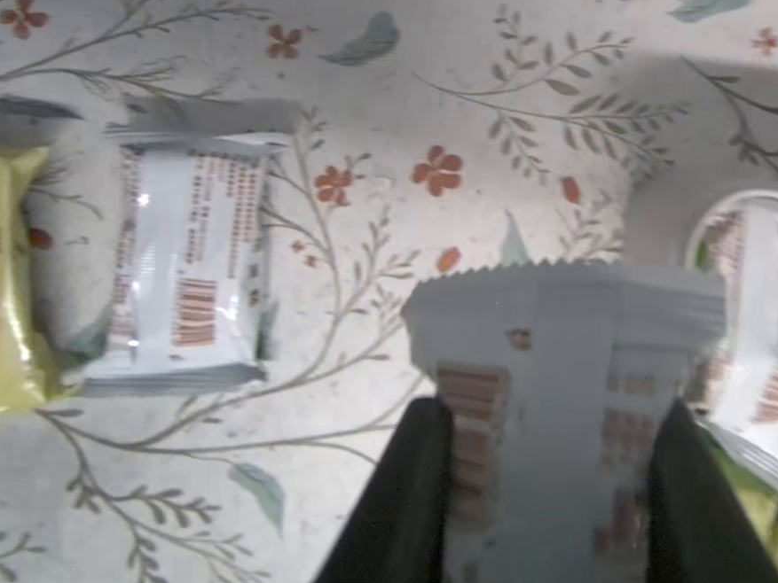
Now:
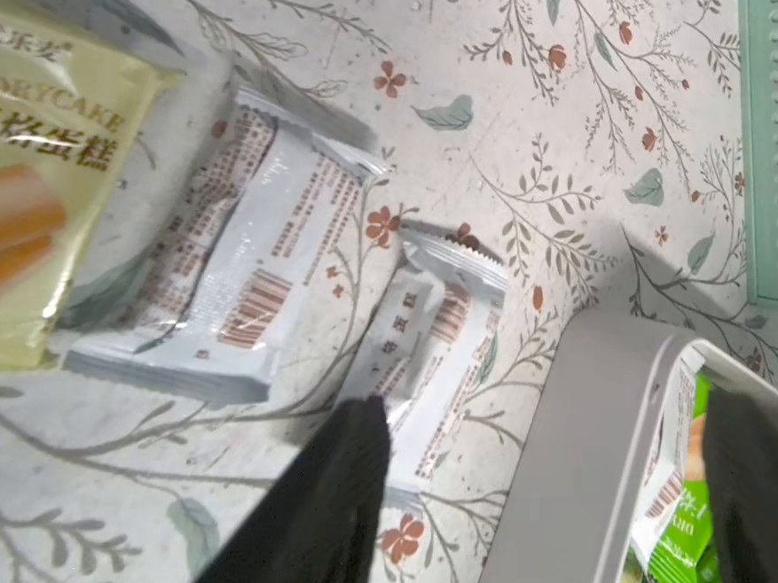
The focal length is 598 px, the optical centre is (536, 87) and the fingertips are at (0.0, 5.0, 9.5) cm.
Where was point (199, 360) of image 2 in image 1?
[177, 362]
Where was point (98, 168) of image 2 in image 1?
out of view
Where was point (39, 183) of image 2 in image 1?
out of view
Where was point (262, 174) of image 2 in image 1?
[142, 199]
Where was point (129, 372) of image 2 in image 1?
[132, 383]
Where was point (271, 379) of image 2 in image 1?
[264, 358]
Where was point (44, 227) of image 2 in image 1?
out of view
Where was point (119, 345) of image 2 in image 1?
[114, 365]
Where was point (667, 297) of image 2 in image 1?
out of view
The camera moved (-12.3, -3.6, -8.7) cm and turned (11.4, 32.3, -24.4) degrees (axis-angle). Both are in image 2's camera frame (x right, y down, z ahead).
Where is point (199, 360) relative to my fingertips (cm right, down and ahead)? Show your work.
Match in image 1: (177, 362)
Lens distortion: small
With the camera's turn undone = (177, 362) rotated by (-11.4, -32.3, 24.4) degrees = (-1172, 398)
Parallax in x = -1172 - 199 = -1371 px
Pixels from centre = -1172 - 536 = -1708 px
Depth = (focal length · move right - pixels from centre · move ahead) / parallax = (598 · (-12.3) - (-1708) · (-8.7)) / (-1371) = (-7355.4 - 14859.6) / (-1371) = -22215 / (-1371) = 16.2 cm
Right of the camera ≈ -9.1 cm
Down from the camera ≈ 7.0 cm
From the fingertips = (right, down, depth) - fingertips = (-9.1, 7.0, 16.2) - (0.0, 5.0, 9.5) = (-9.1, 2.0, 6.7) cm
Between the fingers? no
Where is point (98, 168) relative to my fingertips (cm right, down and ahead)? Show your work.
Match in image 1: out of view, so can't triangulate
Estimated depth ≈ 14.3 cm
Right of the camera = (x - centre x) · depth / focal length = (98 - 536) · 14.3 / 598 = -10.5 cm
Down from the camera = (y - centre y) · depth / focal length = (168 - 87) · 14.3 / 598 = 1.9 cm
From the fingertips = (right, down, depth) - fingertips = (-10.5, 1.9, 14.3) - (0.0, 5.0, 9.5) = (-10.5, -3.1, 4.8) cm
Between the fingers? no
